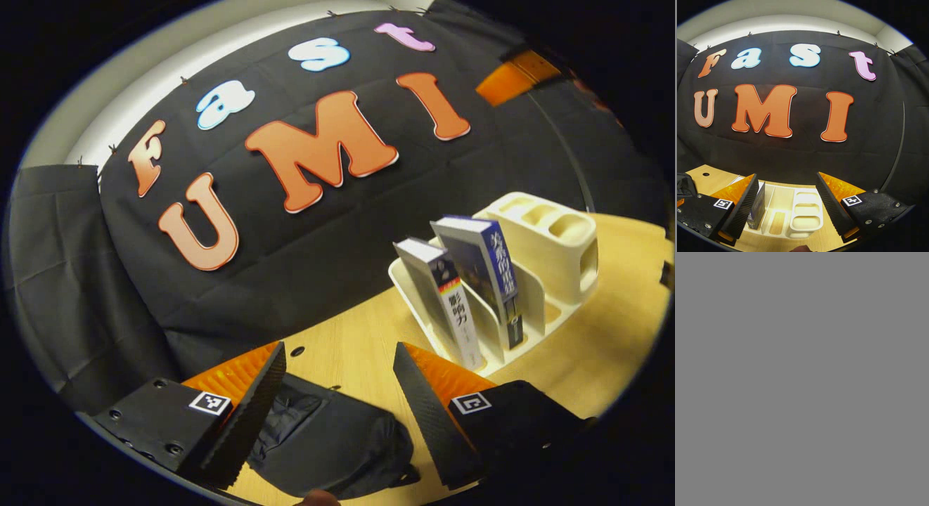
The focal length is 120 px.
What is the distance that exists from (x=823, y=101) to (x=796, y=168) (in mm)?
445

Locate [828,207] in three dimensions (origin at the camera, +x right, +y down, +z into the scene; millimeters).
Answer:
(31, 91, 84)

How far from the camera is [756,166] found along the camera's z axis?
620 millimetres

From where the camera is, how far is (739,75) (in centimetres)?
53.1

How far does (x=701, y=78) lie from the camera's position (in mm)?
523

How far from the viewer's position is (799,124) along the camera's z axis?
1.854 feet

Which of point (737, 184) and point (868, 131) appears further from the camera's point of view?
point (868, 131)

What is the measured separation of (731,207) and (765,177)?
0.690 metres

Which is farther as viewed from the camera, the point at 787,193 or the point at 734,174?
the point at 734,174

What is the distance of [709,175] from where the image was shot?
0.503 meters

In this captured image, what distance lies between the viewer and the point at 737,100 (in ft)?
1.794

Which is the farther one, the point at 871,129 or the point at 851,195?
the point at 871,129

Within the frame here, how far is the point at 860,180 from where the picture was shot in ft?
2.079

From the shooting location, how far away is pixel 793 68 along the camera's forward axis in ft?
1.729

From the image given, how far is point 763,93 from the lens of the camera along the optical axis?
54.2 cm

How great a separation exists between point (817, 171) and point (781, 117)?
41.4 centimetres

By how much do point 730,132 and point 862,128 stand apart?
77.4 cm

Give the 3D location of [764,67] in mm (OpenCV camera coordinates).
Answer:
(-198, -377, 526)

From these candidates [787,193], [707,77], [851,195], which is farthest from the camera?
[707,77]

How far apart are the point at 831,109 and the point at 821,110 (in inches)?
2.01

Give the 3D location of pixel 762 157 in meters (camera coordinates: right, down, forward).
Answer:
(-0.233, 0.215, 0.606)

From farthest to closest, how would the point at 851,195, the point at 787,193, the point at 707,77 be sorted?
1. the point at 707,77
2. the point at 787,193
3. the point at 851,195

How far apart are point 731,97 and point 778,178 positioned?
641mm
